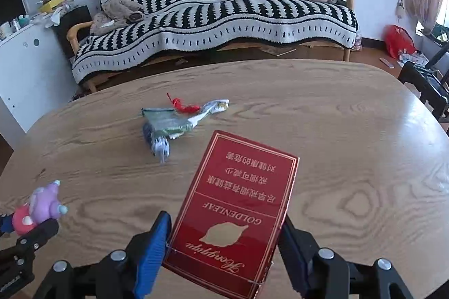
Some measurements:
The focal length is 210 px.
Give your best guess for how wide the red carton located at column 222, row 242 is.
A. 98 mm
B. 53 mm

B

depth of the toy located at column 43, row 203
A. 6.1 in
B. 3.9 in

A

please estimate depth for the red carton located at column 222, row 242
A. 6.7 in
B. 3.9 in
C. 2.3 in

B

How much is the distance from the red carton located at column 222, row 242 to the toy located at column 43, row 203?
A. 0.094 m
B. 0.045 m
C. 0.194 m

C

